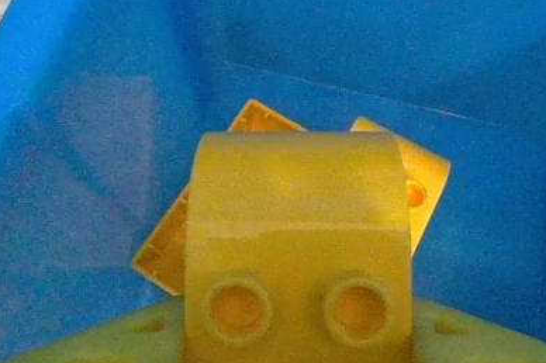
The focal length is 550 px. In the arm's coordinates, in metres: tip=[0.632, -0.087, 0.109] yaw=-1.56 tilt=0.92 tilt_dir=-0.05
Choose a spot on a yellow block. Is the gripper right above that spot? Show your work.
Yellow block: at (297, 214)
Where the gripper would land: (297, 329)
Gap right in the image ≈ -0.002 m
Gap up in the image ≈ 0.014 m
Image right, in the arm's axes = (cos(yaw), sin(yaw)) = (cos(-1.56), sin(-1.56)) = (0.011, -1.000)
Image up, in the arm's axes = (-sin(yaw), cos(yaw)) = (1.000, 0.011)
Move = gap right × image right + gap up × image up = -0.002 × (0.011, -1.000) + 0.014 × (1.000, 0.011) = (0.014, 0.002) m
Goal = tip + move = (0.632, -0.087) + (0.014, 0.002) = (0.646, -0.085) m
Length of the move = √(0.014² + 0.002²) = 0.014 m
Lined up (within 0.02 m)? 0.014 < 0.02, so yes
